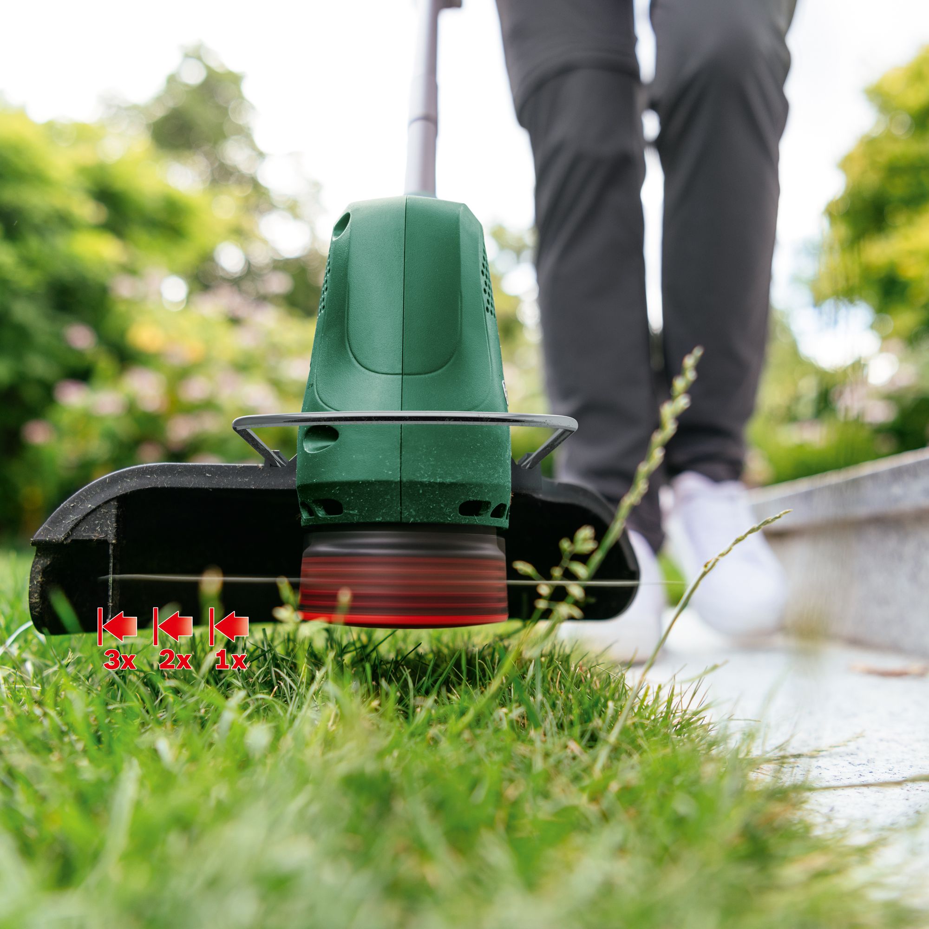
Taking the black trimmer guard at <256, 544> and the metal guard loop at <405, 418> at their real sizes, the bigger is the black trimmer guard.
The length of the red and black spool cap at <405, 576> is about 8.8 cm.
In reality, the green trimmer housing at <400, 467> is 9.1 cm wide.
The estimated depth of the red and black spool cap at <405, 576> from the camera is 53.0 cm.
